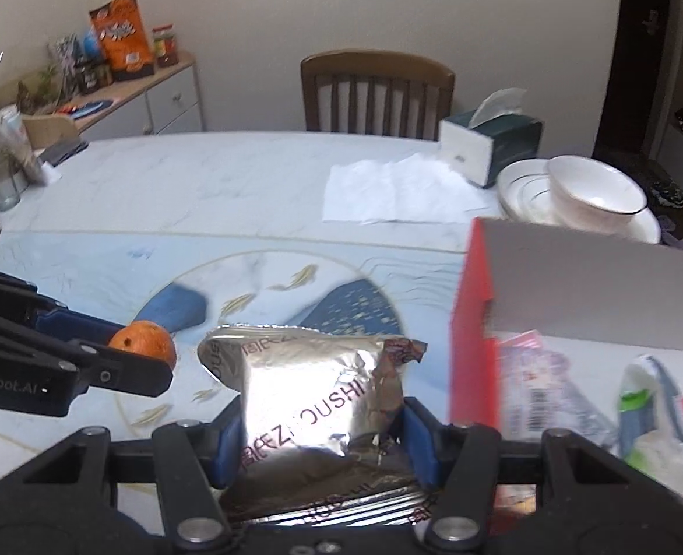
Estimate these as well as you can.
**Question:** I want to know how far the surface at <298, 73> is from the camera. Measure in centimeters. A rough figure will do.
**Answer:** About 124 cm from the camera.

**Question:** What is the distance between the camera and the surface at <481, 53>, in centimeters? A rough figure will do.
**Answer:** 111 cm or so.

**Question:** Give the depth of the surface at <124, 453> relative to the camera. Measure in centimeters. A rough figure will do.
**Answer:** I'd estimate 8 cm.

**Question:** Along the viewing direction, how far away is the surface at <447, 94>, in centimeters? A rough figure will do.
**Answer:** The surface at <447, 94> sits about 109 cm away.

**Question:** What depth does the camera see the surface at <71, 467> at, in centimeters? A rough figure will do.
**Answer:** That's 7 cm.

